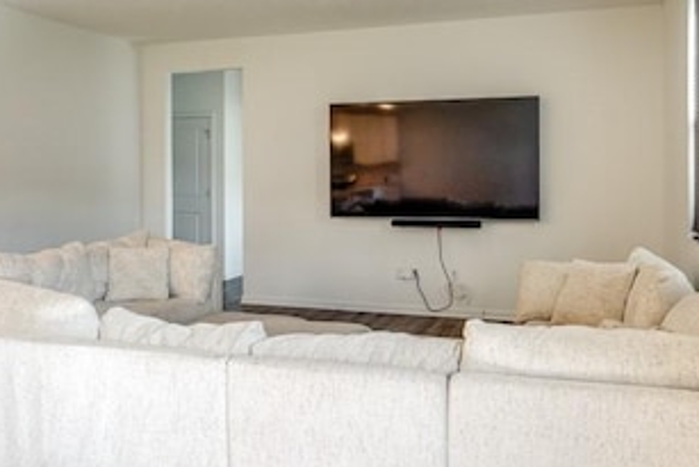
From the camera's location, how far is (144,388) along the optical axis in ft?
7.25

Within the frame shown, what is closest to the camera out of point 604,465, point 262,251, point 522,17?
point 604,465

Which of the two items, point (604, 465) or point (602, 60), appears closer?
point (604, 465)

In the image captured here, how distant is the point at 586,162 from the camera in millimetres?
5464

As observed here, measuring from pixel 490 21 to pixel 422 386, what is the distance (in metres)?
4.41

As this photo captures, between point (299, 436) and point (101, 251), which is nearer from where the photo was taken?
point (299, 436)

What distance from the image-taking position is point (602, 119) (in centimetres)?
538

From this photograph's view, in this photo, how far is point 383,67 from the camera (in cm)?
593

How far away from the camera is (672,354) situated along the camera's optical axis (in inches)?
71.7

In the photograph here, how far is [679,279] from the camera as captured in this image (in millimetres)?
3052

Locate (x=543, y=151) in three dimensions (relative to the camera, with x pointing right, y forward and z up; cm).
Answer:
(165, 557, 71)

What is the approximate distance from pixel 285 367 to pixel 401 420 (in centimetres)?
39

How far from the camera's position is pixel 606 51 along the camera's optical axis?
17.4 feet

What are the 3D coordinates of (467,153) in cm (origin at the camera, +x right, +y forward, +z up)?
(101, 558, 69)

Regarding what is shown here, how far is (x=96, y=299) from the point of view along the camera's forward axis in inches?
172

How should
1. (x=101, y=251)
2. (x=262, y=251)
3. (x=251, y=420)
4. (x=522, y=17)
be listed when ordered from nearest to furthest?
(x=251, y=420) < (x=101, y=251) < (x=522, y=17) < (x=262, y=251)

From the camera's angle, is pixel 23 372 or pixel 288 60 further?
pixel 288 60

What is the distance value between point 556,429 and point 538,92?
421cm

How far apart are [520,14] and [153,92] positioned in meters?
3.75

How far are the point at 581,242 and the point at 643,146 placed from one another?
0.92 meters

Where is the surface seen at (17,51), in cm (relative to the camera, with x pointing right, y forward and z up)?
(-269, 524, 149)

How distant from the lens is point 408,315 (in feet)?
19.8

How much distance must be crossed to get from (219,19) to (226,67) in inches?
38.4
